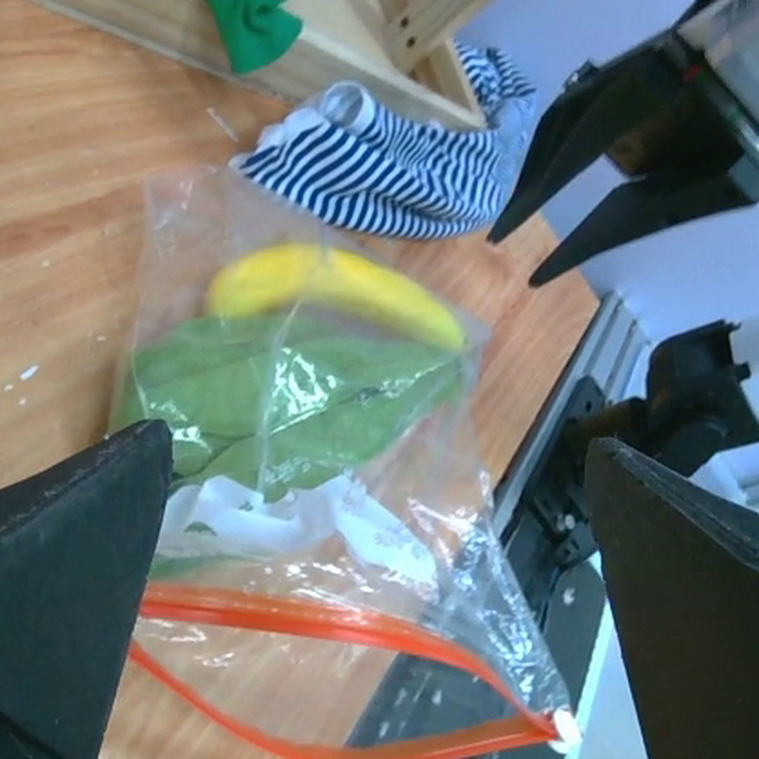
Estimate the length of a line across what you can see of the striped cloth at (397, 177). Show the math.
True size ≈ 10.1 cm
Endpoints: (375, 101), (415, 237)
Apparent size = √((415 - 375)² + (237 - 101)²) = 142 px
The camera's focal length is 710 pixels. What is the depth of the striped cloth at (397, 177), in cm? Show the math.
Depth = focal length · true size / apparent size = 710 · 10.1 / 142 = 50.5 cm
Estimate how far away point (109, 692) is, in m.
0.119
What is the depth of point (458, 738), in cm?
28.5
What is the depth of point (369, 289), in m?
0.385
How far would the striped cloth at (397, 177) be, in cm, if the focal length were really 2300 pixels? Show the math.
Depth = focal length · true size / apparent size = 2300 · 10.1 / 142 = 163.6 cm
